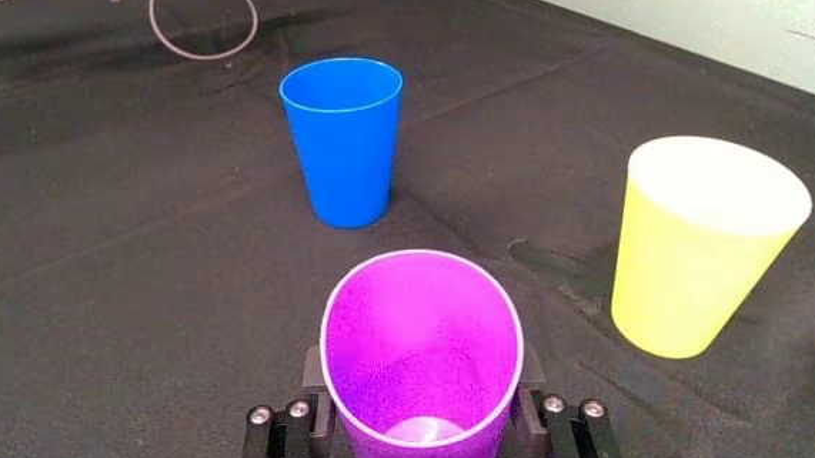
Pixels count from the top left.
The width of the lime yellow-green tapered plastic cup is 2 in.
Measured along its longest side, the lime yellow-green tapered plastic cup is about 4 in.
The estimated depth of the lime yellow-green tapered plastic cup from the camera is 9 in.
